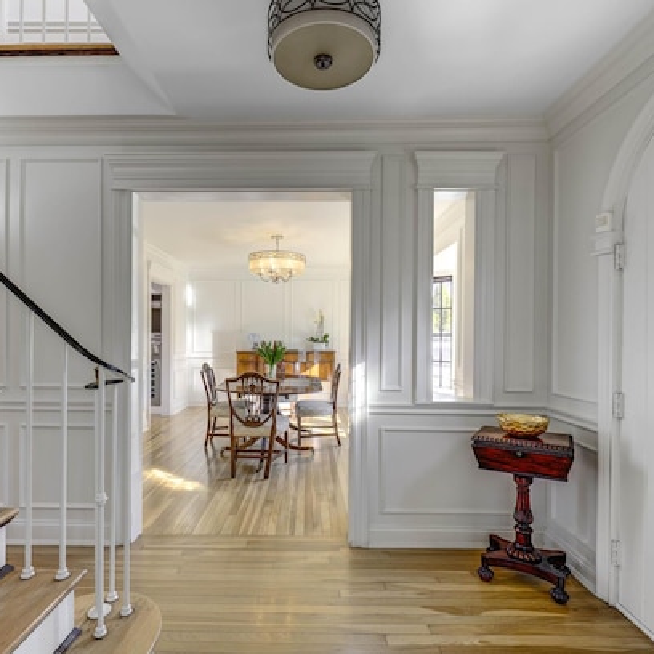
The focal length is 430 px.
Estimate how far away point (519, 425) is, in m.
2.309
